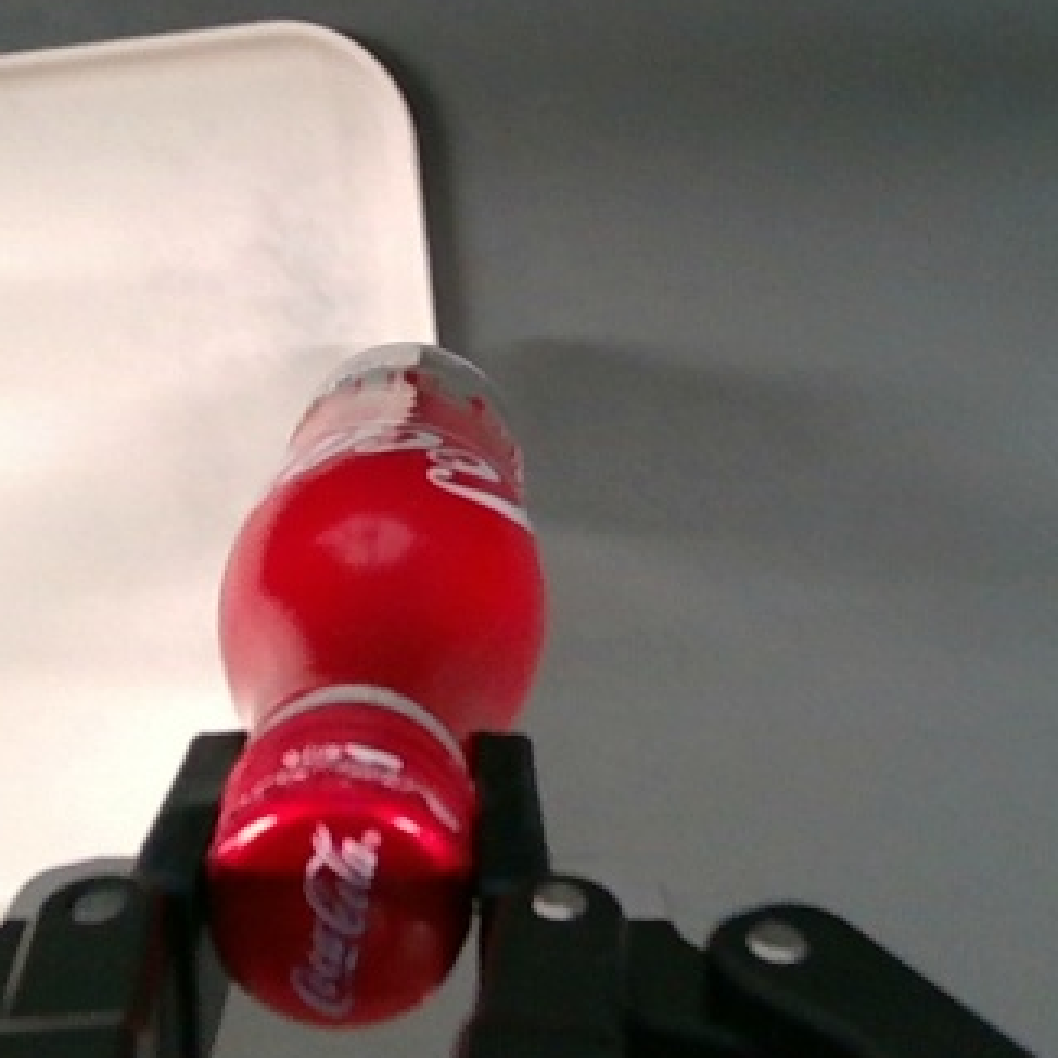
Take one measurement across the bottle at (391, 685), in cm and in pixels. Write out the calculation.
Physical size ≈ 4.0 cm
Endpoints: (230, 679), (526, 691)
Apparent size = √((526 − 230)² + (691 − 679)²) = 296 px
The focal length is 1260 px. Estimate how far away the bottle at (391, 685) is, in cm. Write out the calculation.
Distance = focal length × physical size / apparent size = 1260 × 4.0 / 296 = 17.0 cm
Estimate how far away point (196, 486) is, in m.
0.362
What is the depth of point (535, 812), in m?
0.132
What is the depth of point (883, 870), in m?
0.365
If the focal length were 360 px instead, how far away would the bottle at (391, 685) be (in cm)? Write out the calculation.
Distance = focal length × physical size / apparent size = 360 × 4.0 / 296 = 4.9 cm
